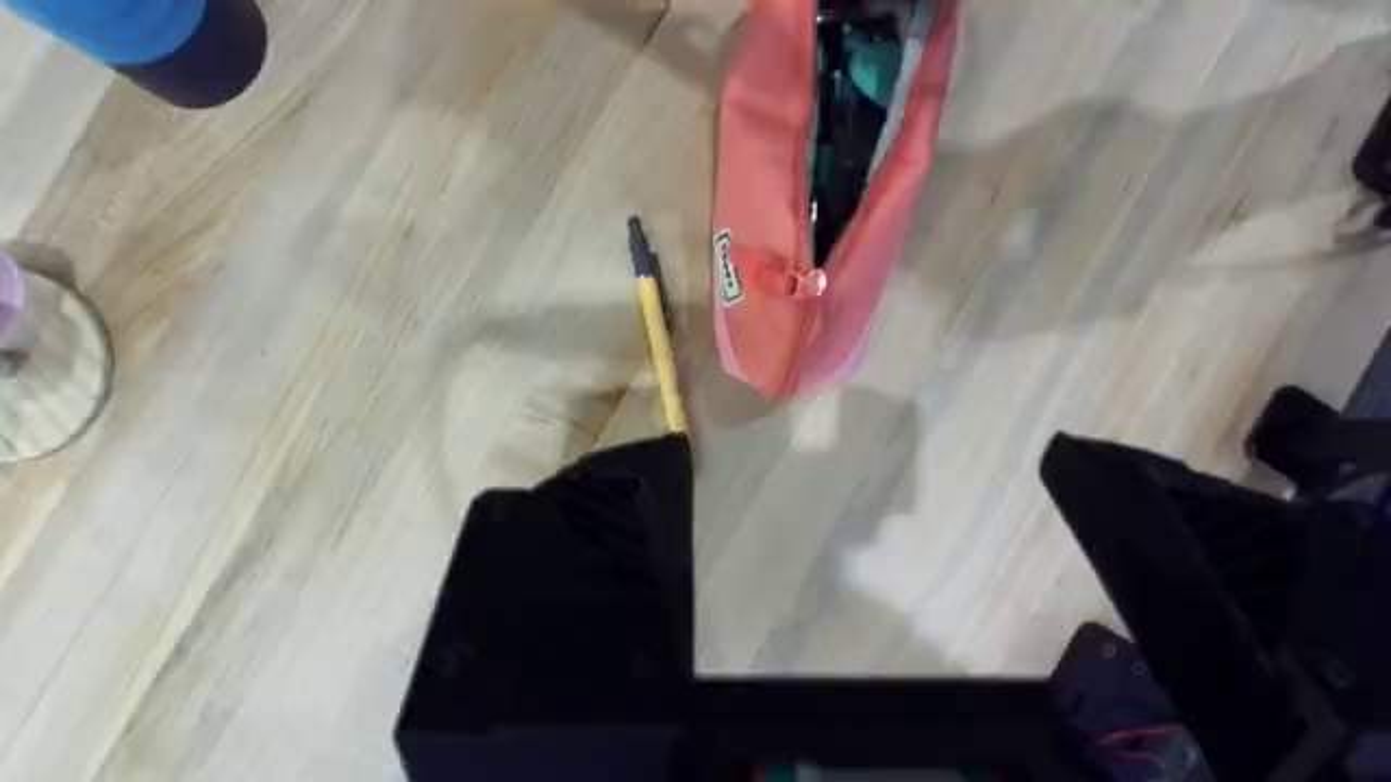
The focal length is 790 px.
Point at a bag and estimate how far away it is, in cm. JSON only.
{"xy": [833, 96], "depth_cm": 41.3}
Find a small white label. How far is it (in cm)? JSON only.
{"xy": [731, 292], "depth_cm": 40.1}
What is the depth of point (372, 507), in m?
0.43
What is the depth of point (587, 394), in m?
0.43
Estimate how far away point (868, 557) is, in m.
0.44
